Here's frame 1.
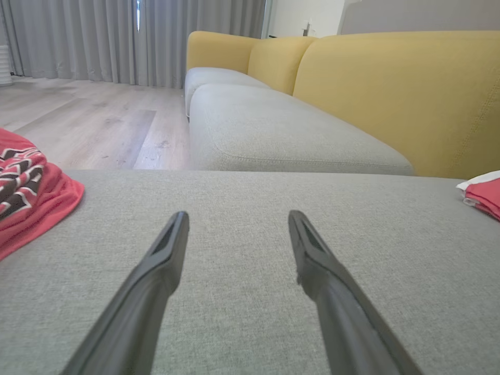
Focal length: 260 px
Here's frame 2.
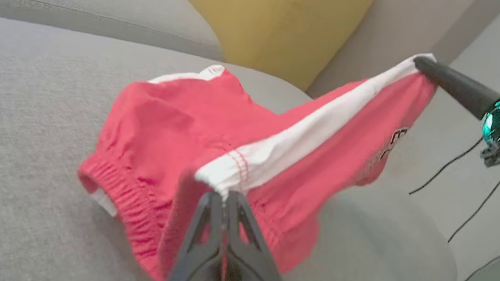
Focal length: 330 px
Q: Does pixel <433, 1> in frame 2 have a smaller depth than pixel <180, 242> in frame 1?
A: no
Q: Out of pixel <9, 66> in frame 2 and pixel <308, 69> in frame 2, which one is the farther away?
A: pixel <308, 69> in frame 2
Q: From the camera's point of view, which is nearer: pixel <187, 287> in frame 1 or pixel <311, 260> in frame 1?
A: pixel <311, 260> in frame 1
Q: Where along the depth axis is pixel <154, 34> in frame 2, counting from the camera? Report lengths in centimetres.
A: roughly 62.1cm
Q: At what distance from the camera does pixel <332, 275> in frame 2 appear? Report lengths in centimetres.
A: roughly 28.3cm
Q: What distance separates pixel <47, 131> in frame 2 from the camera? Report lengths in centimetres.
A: roughly 21.0cm
